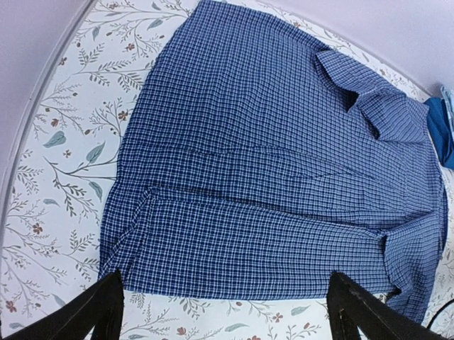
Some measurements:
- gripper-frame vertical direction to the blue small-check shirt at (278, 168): down
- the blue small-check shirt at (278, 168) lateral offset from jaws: right by 7.0 centimeters
